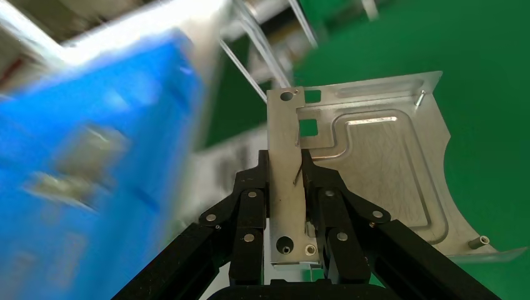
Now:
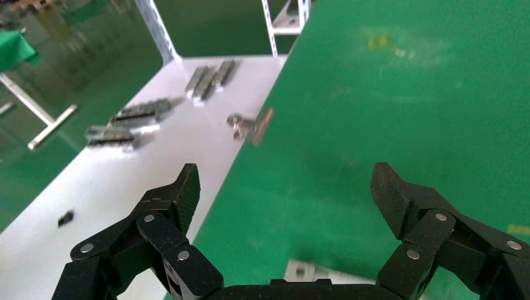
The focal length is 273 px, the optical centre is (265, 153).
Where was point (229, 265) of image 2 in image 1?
out of view
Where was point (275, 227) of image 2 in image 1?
out of view
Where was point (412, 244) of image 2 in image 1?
on the gripper
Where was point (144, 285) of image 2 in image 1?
out of view
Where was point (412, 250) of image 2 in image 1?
on the gripper
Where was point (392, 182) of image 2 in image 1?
on the gripper
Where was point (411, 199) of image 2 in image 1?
on the gripper
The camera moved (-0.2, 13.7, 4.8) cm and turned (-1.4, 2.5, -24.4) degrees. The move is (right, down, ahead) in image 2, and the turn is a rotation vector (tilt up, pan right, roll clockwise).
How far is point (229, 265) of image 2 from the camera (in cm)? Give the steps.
Match in image 1: out of view, so can't triangulate
Depth by eye ≈ 26.5 cm
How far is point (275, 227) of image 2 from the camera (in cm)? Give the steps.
Match in image 1: out of view, so can't triangulate
Depth by eye ≈ 28.2 cm
